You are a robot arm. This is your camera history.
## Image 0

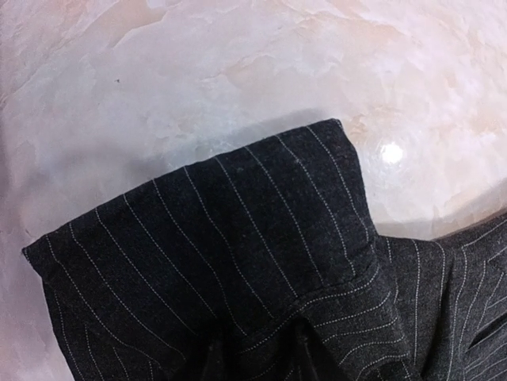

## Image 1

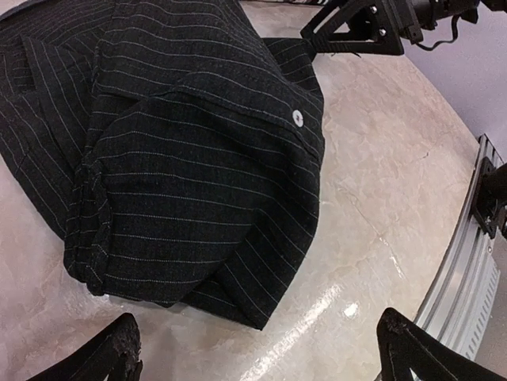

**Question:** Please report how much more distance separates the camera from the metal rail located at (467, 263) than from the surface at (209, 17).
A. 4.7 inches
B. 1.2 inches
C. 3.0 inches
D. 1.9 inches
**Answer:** A

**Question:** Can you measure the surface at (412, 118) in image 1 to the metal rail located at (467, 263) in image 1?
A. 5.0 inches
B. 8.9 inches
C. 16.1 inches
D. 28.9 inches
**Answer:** B

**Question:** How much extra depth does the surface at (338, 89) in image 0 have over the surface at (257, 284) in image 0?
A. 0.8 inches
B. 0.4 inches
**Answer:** A

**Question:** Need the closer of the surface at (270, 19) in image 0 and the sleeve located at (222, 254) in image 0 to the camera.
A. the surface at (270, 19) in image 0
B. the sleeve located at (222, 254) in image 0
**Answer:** B

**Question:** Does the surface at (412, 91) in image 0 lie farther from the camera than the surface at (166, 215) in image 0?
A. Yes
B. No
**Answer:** A

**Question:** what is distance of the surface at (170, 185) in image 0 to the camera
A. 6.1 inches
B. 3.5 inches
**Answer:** B

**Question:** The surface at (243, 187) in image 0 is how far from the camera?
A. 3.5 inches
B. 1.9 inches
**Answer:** A

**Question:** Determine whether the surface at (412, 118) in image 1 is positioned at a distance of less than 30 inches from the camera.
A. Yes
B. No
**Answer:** A

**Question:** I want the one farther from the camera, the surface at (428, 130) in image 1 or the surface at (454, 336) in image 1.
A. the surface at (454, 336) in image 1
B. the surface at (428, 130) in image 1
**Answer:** B

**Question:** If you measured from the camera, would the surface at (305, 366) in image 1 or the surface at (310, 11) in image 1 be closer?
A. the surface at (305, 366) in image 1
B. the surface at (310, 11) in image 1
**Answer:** A

